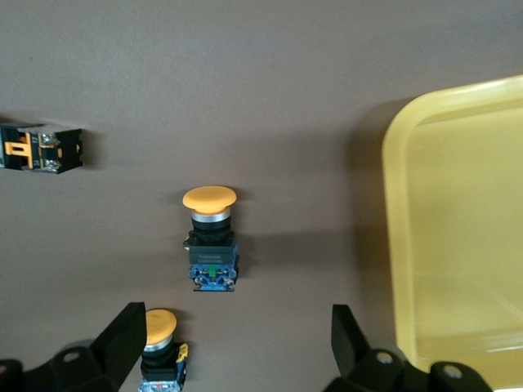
To grasp the yellow-orange cap at (207, 200), the gripper must open about 37 mm.
The yellow tray is at a depth of 238 mm.
